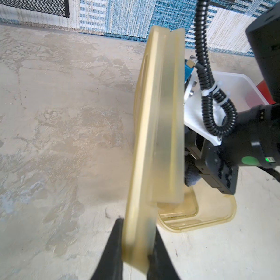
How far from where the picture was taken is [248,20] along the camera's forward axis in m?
0.527

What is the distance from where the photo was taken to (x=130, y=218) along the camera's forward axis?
0.074 metres

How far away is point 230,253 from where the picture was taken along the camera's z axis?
0.242m

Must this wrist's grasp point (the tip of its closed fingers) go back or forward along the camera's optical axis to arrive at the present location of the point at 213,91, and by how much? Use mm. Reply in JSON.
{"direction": "forward", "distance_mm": 33}

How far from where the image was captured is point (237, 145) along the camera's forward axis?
0.165m

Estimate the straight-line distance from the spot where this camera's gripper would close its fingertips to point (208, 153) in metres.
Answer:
0.105

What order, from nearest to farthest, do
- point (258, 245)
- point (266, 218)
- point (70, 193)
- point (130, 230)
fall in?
1. point (130, 230)
2. point (70, 193)
3. point (258, 245)
4. point (266, 218)

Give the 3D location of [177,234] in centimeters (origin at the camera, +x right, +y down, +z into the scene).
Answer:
(5.4, 12.8, 23.2)

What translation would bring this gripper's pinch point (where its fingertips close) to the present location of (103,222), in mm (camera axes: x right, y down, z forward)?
(-47, 54, 114)

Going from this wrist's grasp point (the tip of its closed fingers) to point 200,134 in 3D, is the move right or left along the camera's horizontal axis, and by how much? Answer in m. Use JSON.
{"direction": "right", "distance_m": 0.060}

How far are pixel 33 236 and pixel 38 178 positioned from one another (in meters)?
0.065

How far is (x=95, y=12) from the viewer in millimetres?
384

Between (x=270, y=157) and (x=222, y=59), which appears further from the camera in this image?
(x=222, y=59)

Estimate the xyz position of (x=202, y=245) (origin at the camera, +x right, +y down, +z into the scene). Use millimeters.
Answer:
(91, 144, 236)

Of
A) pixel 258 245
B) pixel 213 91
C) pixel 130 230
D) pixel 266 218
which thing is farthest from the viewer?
pixel 266 218

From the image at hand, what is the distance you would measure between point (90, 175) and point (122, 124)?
0.105 m

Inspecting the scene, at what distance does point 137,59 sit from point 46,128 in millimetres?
275

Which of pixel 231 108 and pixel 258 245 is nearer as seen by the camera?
pixel 231 108

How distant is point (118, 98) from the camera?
0.319 m

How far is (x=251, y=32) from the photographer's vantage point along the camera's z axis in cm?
11.5

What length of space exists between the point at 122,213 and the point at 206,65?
19.7 centimetres

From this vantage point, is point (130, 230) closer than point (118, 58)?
Yes

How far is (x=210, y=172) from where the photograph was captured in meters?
0.168

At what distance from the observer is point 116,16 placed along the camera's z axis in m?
0.405

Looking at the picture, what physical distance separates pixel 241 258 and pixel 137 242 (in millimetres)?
262

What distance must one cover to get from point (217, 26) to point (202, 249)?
1.951ft

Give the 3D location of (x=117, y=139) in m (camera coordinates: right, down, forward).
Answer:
(-0.040, -0.001, 0.275)
